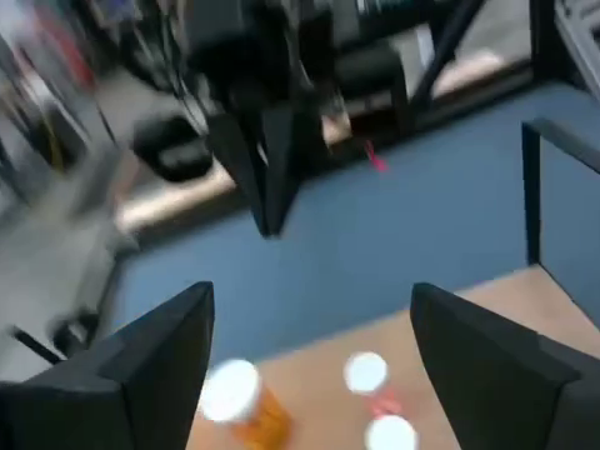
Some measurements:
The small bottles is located 0.189 m from the end effector's fingertips.
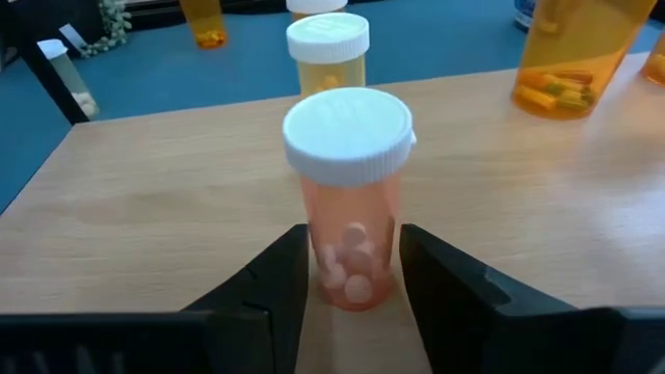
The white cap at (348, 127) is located 0.054 m from the end effector's fingertips.
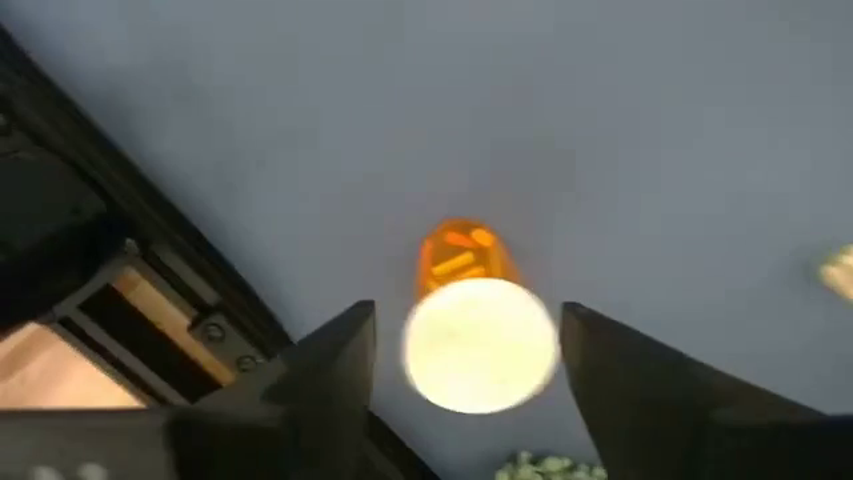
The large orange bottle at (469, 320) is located 0.014 m from the end effector's fingertips.
